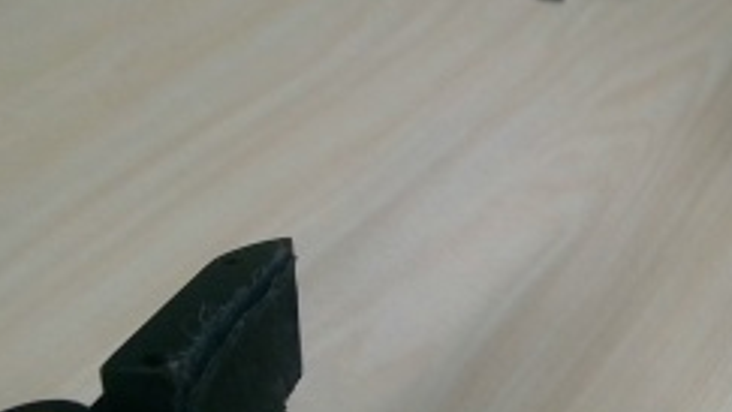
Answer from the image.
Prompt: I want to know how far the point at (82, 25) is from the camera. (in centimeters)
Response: Estimated at 32.1 cm.

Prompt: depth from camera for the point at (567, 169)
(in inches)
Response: It's roughly 10.5 in from the lens.

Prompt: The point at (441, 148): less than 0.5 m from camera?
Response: Yes

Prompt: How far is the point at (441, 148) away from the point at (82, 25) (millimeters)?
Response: I'd say 172 mm.

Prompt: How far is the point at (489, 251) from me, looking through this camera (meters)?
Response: 0.247 m from the camera.

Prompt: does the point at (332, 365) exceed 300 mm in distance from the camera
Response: No

